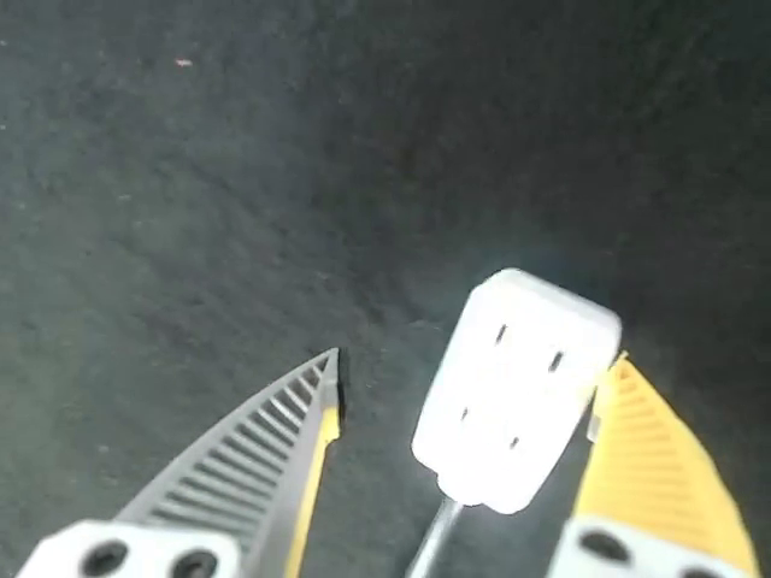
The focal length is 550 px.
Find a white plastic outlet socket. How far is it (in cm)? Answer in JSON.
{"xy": [531, 348], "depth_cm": 11.5}
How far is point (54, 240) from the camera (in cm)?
15.5
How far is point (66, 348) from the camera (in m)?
0.16
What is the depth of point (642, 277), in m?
0.12
